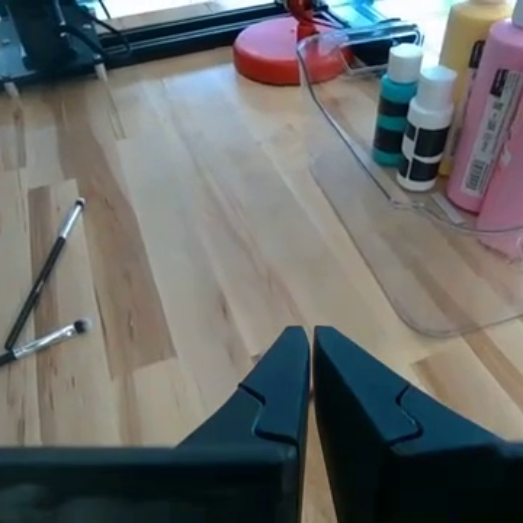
Q1. Does the width of the tiny bottle near column 430, row 109 exceed 20 mm?
A1. yes

Q2. From end to end, how long is the tiny bottle near column 430, row 109? Roughly is fine.
A2. around 103 mm

Q3. For this image, determine the depth of the small teal bottle near column 404, row 60. Roughly is fine.
A3. Somewhere near 369 mm.

